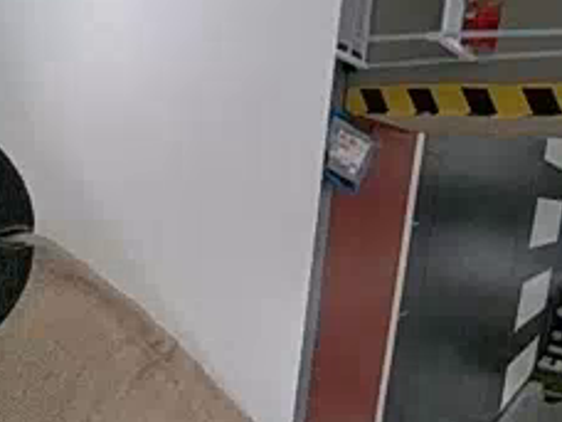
State how much farther from the camera point [420, 294] is than point [358, 53].
a. 0.54 metres
b. 0.83 metres
c. 1.27 metres
d. 0.35 metres
-> c
State how much farther from the camera point [329, 322] is than point [437, 50].
a. 0.84 metres
b. 0.47 metres
-> b
State how much farther from the camera point [558, 238] is than point [380, 386].
a. 4.69 metres
b. 2.53 metres
c. 1.36 metres
d. 0.73 metres
-> a
Please estimate how far point [131, 408] lies from the towel seen at [70, 398].
a. 0.01 metres
b. 0.05 metres
c. 0.02 metres
-> b
